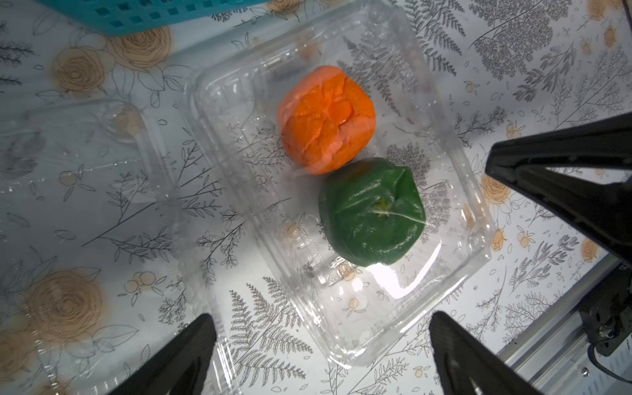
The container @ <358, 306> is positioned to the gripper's right.
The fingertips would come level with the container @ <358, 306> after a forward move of 6.9 centimetres.
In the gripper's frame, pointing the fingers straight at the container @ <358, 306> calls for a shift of 3.4 centimetres right and 7.8 centimetres down.
